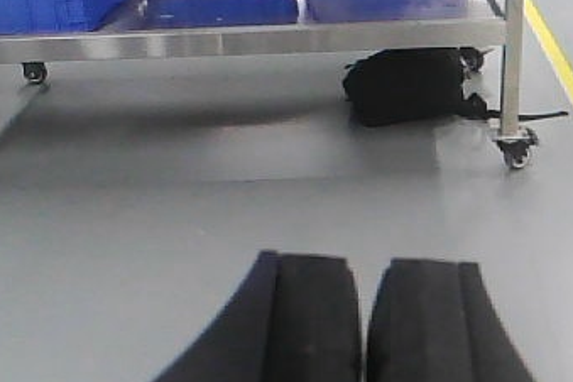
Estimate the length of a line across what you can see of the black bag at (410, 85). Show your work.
Physical size ≈ 33.0 cm
Endpoints: (344, 90), (465, 82)
Size in pixels = sqrt((465 - 344)^2 + (90 - 82)^2) = 121 px
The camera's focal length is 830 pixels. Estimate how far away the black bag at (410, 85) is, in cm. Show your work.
Distance from the camera = focal length * physical size / size in pixels = 830 * 33.0 / 121 = 226.4 cm
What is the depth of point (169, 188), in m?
1.991
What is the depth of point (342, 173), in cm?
203.4
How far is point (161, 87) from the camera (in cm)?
259.1
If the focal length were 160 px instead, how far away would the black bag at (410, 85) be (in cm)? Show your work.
Distance from the camera = focal length * physical size / size in pixels = 160 * 33.0 / 121 = 43.6 cm
